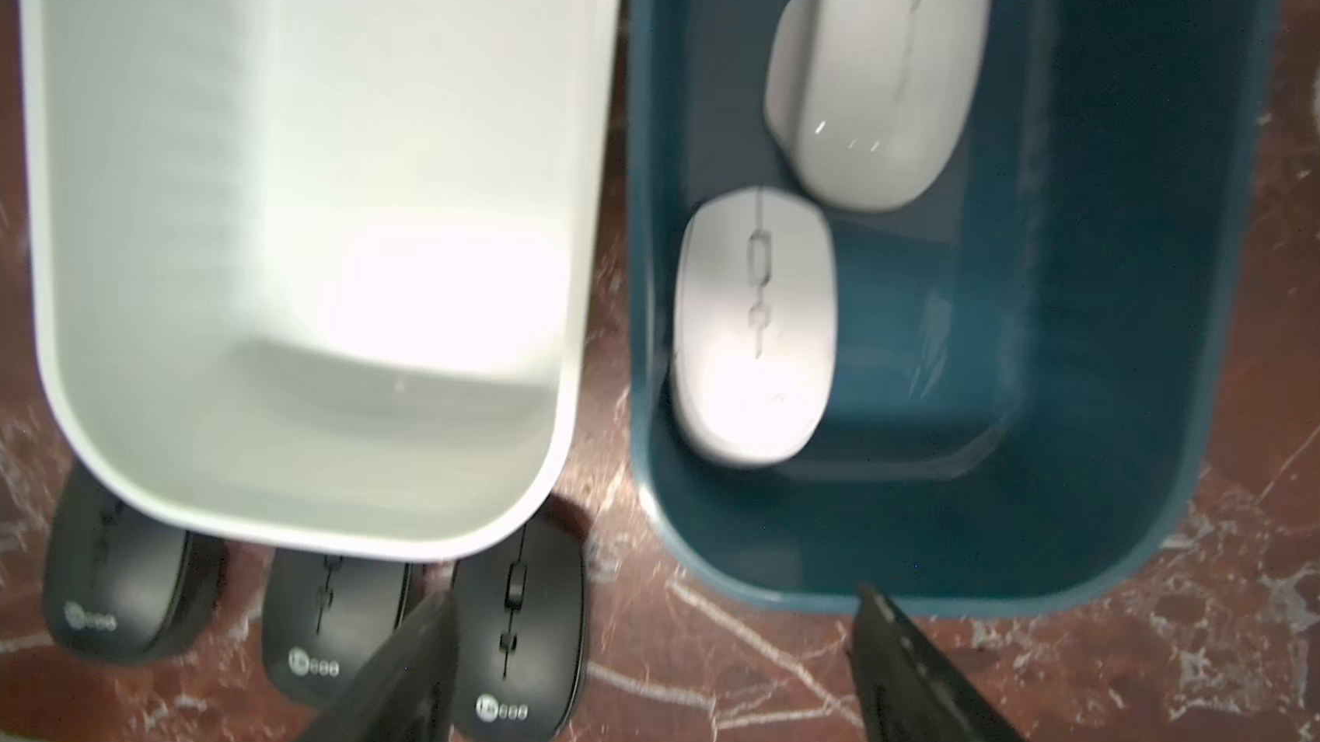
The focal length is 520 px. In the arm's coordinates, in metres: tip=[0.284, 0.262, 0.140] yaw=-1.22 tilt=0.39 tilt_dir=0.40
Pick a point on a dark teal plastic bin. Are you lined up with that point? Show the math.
Dark teal plastic bin: pixel (1091, 423)
Spot straight below the gripper: (663, 480)
Error right in the image ~ 0.146 m
Error up in the image ~ 0.013 m
Image right, in the arm's axes = (cos(yaw), sin(yaw)) = (cos(-1.22), sin(-1.22)) = (0.344, -0.939)
Image up, in the arm's axes = (-sin(yaw), cos(yaw)) = (0.939, 0.344)
Move = error right * image right + error up * image up = 0.146 * (0.344, -0.939) + 0.013 * (0.939, 0.344) = (0.062, -0.133) m
Goal = tip + move = (0.284, 0.262) + (0.062, -0.133) = (0.346, 0.129) m
Distance to move = sqrt(0.062**2 + (-0.133)**2) = 0.147 m
Lined up (within 0.02 m)? 0.147 >= 0.02, so no
